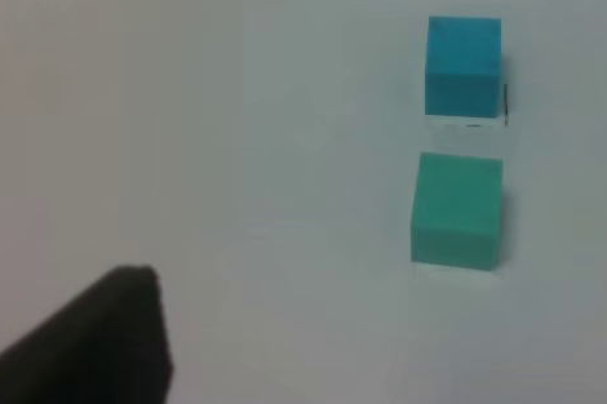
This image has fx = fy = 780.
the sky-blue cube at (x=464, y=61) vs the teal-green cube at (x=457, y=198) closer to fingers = the teal-green cube
